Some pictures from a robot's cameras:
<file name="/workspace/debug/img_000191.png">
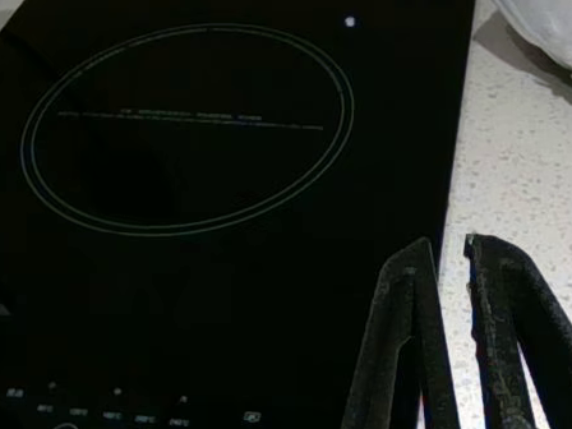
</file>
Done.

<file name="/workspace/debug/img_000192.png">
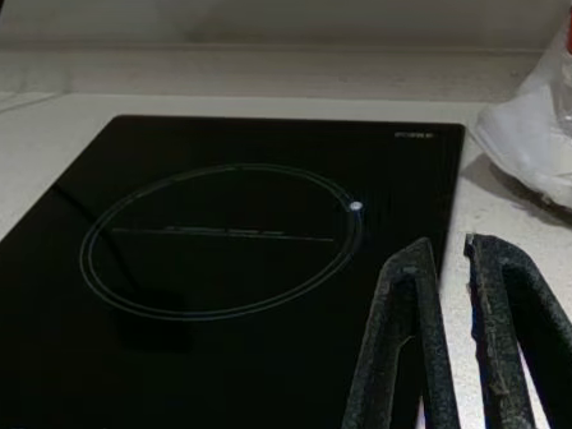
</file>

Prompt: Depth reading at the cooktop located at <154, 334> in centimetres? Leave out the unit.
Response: 49.3

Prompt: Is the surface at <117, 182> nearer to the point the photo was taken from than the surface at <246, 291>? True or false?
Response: False

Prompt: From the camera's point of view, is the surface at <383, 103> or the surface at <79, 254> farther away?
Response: surface at <383, 103>

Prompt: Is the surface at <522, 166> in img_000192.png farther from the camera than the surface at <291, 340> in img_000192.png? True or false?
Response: True

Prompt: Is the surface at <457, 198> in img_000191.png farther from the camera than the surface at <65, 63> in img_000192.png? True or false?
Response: False

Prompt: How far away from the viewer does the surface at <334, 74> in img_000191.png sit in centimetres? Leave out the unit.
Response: 50.4

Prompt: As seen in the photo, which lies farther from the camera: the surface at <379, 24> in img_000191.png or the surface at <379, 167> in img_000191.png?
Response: surface at <379, 24> in img_000191.png

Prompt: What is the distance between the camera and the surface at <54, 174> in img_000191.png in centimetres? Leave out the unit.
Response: 47.4

